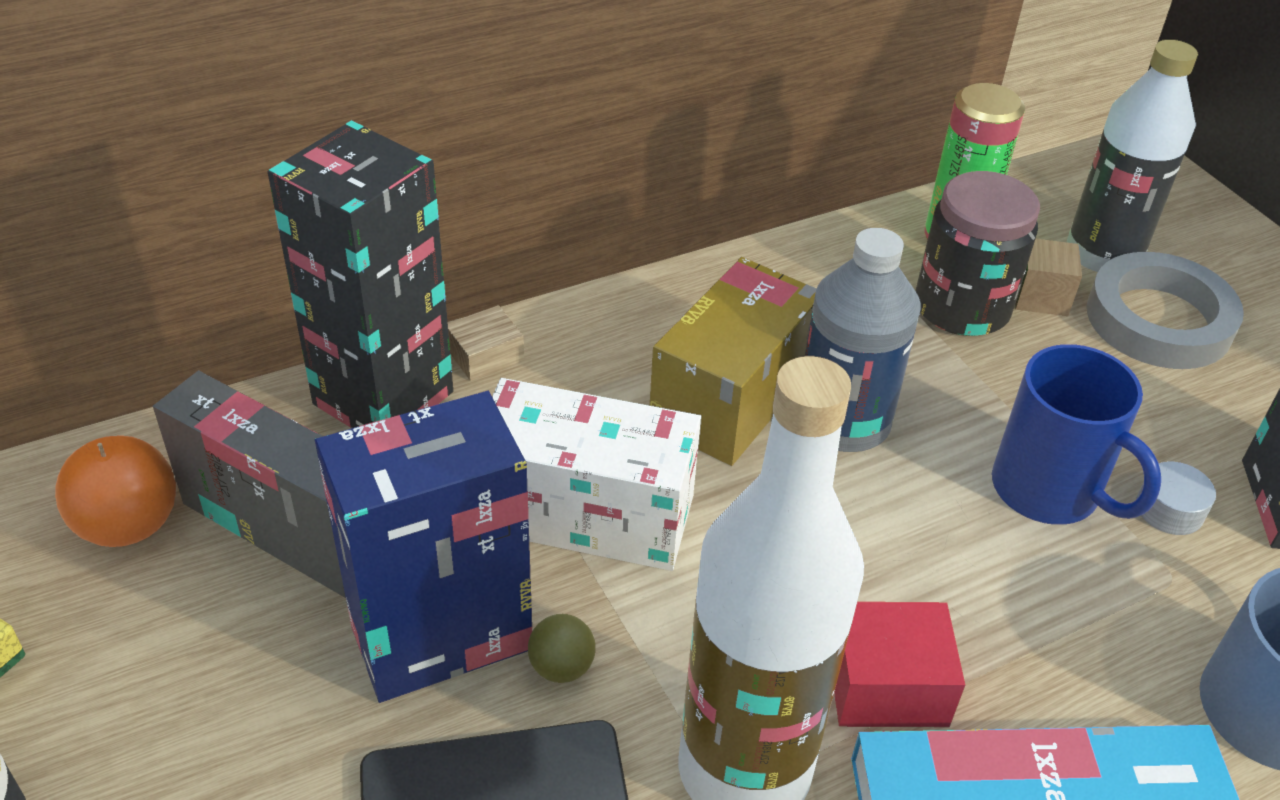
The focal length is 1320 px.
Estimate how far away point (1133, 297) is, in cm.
105.7
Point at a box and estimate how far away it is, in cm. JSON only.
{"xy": [250, 473], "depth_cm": 78.7}
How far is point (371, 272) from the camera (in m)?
0.81
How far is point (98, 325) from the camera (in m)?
1.11
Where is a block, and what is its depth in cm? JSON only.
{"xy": [899, 667], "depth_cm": 74.7}
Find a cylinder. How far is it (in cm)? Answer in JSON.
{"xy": [1180, 499], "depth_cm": 87.2}
